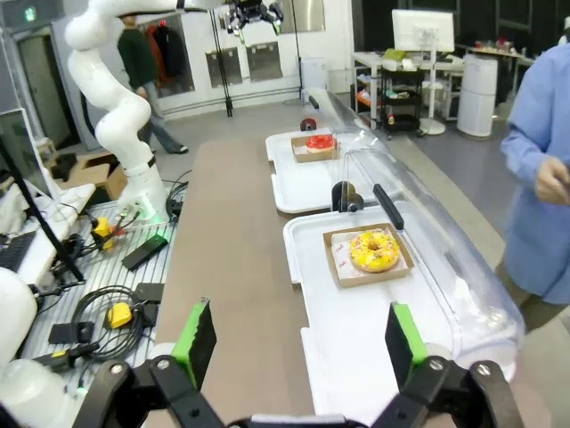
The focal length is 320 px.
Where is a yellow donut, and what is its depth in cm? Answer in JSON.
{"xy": [375, 251], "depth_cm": 57.6}
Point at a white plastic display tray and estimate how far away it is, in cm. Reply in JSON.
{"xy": [301, 185], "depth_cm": 84.0}
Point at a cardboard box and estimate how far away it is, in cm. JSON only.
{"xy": [390, 274], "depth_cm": 54.8}
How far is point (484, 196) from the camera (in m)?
2.131
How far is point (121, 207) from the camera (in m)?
1.017
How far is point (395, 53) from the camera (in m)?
2.661
